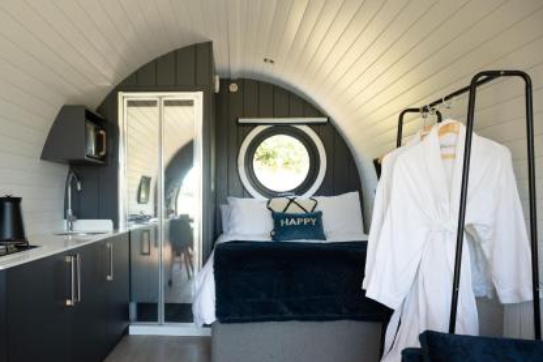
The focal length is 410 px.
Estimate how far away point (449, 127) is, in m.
2.045
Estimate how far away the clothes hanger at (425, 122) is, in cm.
237.7
